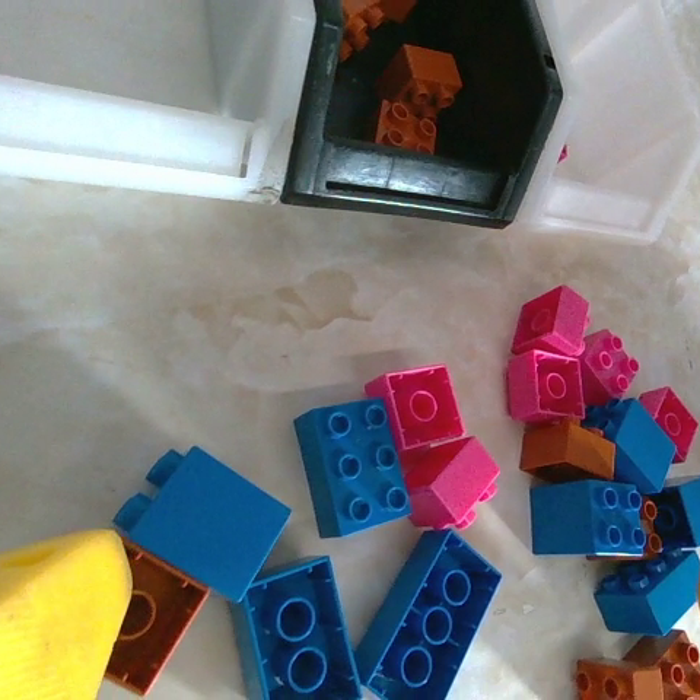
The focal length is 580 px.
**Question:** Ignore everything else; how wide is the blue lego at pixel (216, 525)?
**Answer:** Around 3.9 cm across.

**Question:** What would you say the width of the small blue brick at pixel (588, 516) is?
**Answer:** The small blue brick at pixel (588, 516): about 3.1 cm.

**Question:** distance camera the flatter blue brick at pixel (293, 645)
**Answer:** Depth: 18.6 cm.

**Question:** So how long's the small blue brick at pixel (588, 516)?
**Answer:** Around 4.9 cm long.

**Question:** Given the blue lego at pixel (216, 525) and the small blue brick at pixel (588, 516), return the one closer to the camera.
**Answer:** I'd say the blue lego.

